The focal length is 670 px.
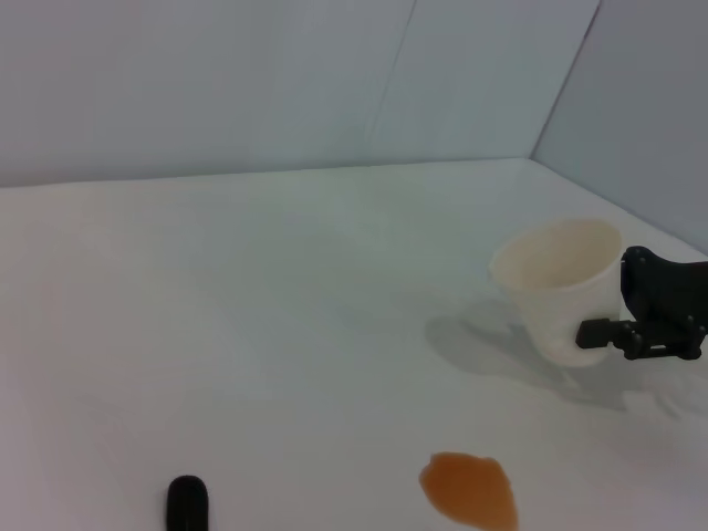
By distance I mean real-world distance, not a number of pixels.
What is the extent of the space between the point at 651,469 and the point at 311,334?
22.7 centimetres

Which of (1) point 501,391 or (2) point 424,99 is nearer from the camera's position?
(1) point 501,391

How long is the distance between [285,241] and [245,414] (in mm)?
202

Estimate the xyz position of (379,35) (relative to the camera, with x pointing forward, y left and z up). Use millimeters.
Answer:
(648, -32, 223)

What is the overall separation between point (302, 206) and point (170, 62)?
0.157 m

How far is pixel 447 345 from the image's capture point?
46.7 cm

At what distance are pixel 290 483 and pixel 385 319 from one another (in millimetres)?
178

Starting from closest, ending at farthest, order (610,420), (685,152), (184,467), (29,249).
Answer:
(184,467)
(29,249)
(610,420)
(685,152)

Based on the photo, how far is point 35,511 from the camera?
25.8 cm

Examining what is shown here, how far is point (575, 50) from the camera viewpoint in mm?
934

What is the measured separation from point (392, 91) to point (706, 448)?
1.441 ft

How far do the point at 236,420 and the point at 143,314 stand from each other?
3.57 inches

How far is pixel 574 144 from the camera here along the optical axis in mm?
970

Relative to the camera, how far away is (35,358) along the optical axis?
1.066 ft

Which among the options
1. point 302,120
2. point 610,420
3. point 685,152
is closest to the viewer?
point 610,420

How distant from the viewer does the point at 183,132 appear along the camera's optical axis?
1.805ft

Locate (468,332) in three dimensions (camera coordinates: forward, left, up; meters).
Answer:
(0.493, -0.089, -0.047)

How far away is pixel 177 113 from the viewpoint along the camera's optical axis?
0.537 meters

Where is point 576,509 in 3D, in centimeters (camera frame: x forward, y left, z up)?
(36.6, -12.4, -13.0)

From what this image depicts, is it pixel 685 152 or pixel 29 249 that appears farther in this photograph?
pixel 685 152

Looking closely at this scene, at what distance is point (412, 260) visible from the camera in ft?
1.862

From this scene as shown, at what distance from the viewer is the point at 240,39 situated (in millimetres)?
540

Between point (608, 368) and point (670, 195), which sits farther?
point (670, 195)
